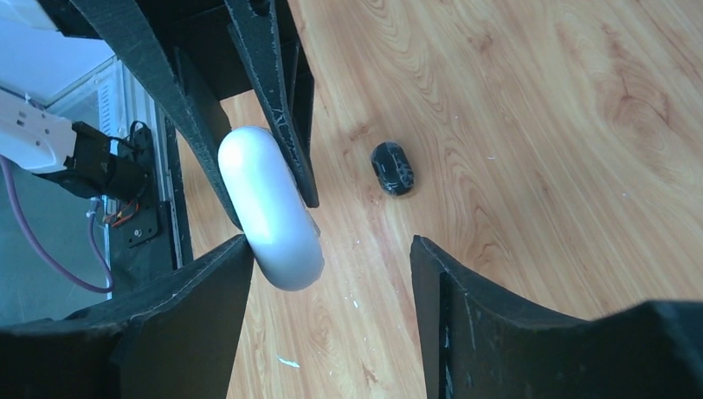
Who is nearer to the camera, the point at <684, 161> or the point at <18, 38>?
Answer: point at <684, 161>
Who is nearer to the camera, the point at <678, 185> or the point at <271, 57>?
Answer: point at <271, 57>
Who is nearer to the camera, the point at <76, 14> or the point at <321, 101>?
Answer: point at <76, 14>
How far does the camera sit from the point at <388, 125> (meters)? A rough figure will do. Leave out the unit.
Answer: 0.46
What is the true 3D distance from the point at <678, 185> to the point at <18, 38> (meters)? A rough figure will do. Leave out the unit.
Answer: 0.97
